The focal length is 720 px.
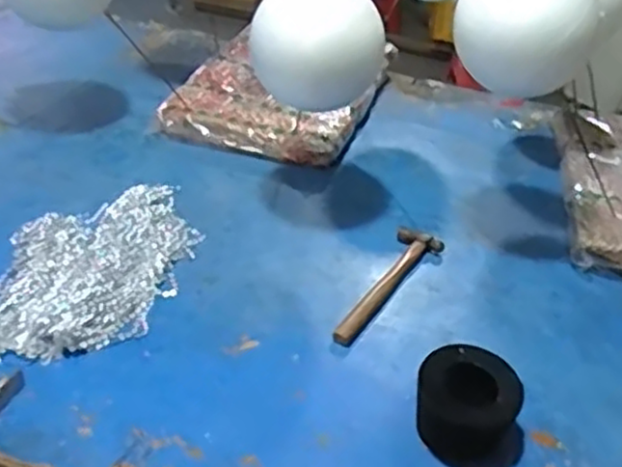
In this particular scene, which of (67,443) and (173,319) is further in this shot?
(173,319)

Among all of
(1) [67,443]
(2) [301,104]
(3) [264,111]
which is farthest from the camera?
(3) [264,111]

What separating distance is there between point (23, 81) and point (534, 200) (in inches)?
42.68

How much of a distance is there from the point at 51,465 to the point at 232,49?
1.097 m

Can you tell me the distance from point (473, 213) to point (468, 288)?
0.794 feet

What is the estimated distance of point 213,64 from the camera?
1590 millimetres

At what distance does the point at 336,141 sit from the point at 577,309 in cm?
52.4

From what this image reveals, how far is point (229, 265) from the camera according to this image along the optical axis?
1102mm

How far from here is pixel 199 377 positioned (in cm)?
89.5

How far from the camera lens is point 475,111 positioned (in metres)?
1.637

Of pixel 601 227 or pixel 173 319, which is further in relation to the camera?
pixel 601 227

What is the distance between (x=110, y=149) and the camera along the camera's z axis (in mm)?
1345

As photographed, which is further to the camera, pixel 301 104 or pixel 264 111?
pixel 264 111

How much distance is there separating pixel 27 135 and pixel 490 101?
1.011 meters

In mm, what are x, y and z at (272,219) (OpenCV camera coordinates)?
(-64, -24, 1214)

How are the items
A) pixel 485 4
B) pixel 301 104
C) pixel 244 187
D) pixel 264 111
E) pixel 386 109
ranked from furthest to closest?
pixel 386 109 → pixel 264 111 → pixel 244 187 → pixel 301 104 → pixel 485 4

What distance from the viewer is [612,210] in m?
1.208

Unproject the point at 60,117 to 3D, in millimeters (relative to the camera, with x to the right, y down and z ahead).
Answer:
(-509, -237, 1485)

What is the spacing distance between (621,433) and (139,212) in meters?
0.765

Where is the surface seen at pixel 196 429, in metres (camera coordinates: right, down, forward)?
(-0.130, 0.223, 0.837)

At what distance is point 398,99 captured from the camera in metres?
1.659

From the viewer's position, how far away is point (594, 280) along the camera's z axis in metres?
1.118

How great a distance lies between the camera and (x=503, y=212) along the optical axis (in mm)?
1293
